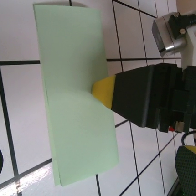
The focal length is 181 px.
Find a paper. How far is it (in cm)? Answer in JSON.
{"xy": [73, 91], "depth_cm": 21.4}
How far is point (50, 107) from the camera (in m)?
0.19
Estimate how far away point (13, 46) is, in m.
0.16
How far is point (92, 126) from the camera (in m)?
0.23
